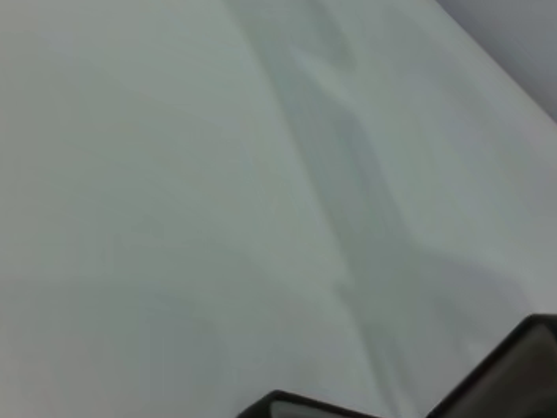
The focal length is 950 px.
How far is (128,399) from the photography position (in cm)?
17.5

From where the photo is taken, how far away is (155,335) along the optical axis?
0.622 feet

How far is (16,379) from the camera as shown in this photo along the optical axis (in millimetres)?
158

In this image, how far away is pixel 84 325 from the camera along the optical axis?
17.6 centimetres

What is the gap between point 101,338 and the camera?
0.583 ft
